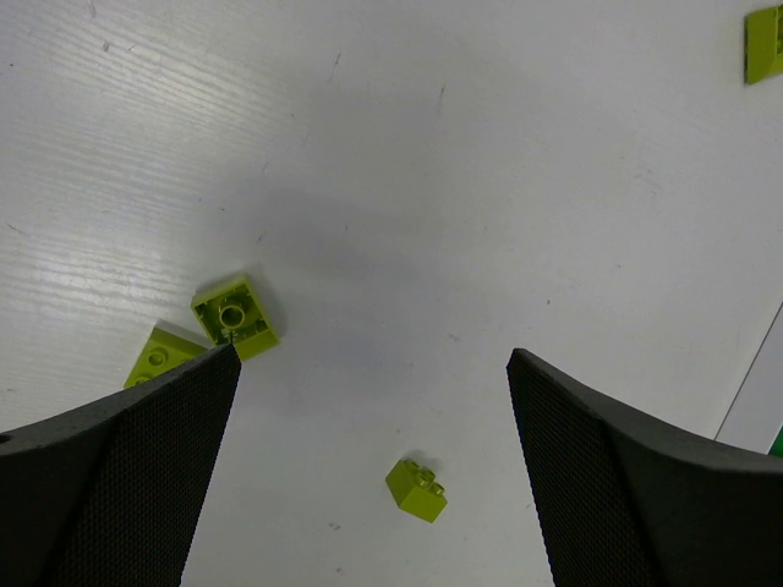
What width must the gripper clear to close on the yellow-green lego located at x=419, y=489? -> 0.045 meters
